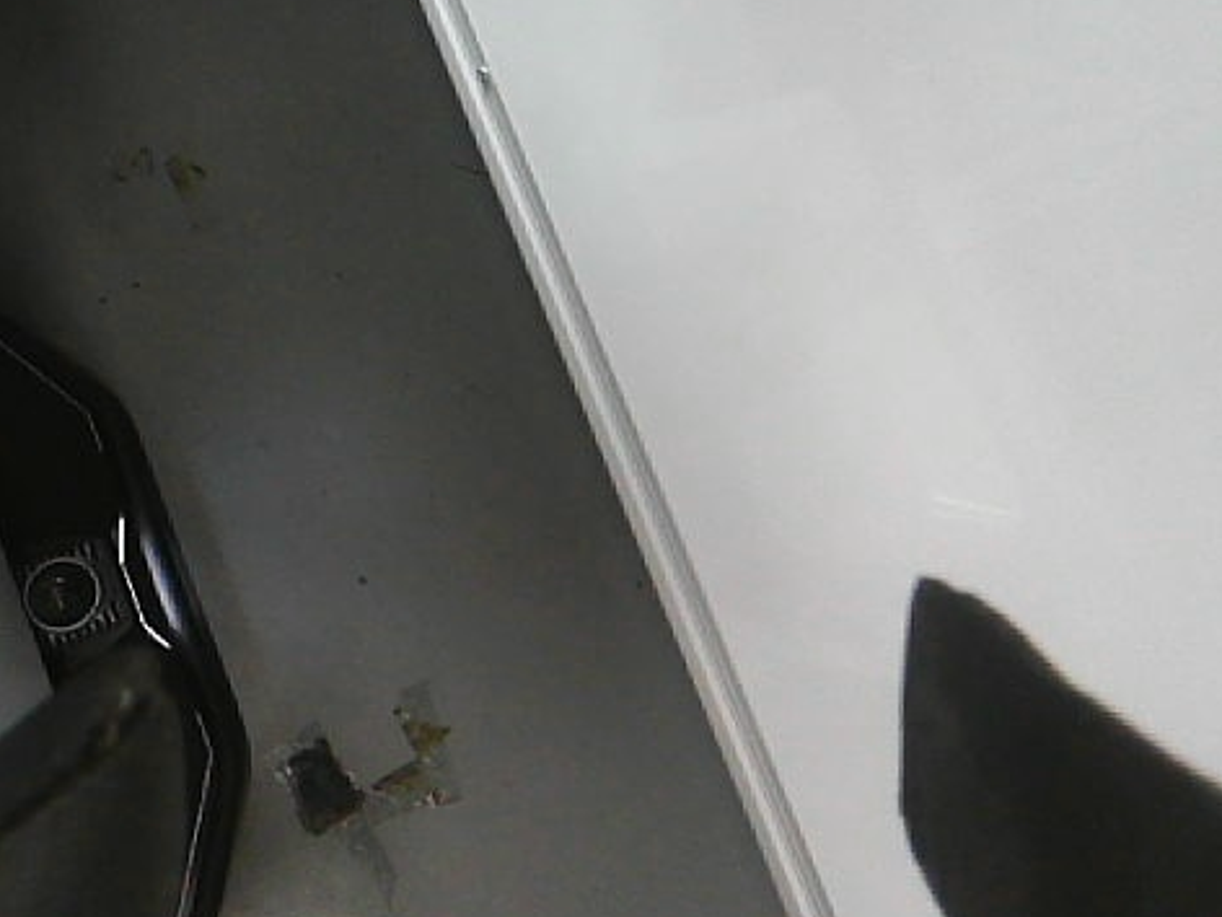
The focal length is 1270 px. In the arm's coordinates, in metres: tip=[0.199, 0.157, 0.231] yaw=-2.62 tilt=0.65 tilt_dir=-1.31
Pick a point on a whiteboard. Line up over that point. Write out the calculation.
Whiteboard: at (922, 128)
Going straight down, the gripper lands at: (320, 736)
Gap right in the image ≈ 0.132 m
Gap up in the image ≈ 0.150 m
Image right, in the arm's axes = (cos(yaw), sin(yaw)) = (cos(-2.62), sin(-2.62)) = (-0.867, -0.498)
Image up, in the arm's axes = (-sin(yaw), cos(yaw)) = (0.498, -0.867)
Move = gap right · image right + gap up · image up = 0.132 · (-0.867, -0.498) + 0.150 · (0.498, -0.867) = (-0.040, -0.196) m
New position = tip + move = (0.199, 0.157) + (-0.040, -0.196) = (0.159, -0.039) m
Distance to move = √((-0.040)² + (-0.196)²) = 0.200 m
Already lined up (within 0.02 m)? 0.200 ≥ 0.02, so no
